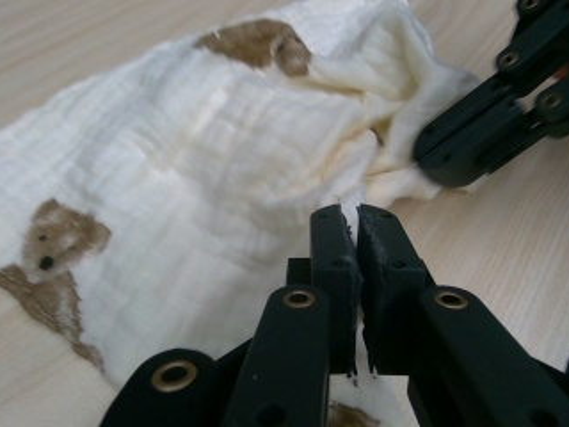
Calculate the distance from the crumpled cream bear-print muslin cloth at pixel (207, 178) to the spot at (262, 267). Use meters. 0.047 m
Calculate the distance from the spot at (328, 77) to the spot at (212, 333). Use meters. 0.116 m
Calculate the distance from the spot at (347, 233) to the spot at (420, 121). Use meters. 0.086 m
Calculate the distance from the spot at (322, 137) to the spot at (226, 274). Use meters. 0.066 m
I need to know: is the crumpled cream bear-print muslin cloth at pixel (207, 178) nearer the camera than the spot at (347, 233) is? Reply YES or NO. NO
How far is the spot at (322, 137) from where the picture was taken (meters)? 0.152 m
